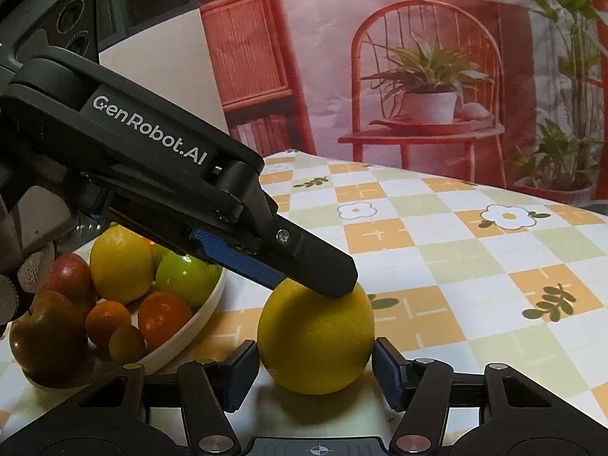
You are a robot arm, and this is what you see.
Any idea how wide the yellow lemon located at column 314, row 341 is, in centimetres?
around 4.7 cm
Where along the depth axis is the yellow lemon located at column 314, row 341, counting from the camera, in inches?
around 4.8 in
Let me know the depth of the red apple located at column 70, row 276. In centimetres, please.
around 21.8 cm
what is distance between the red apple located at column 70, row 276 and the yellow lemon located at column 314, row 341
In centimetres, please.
around 22.0 cm
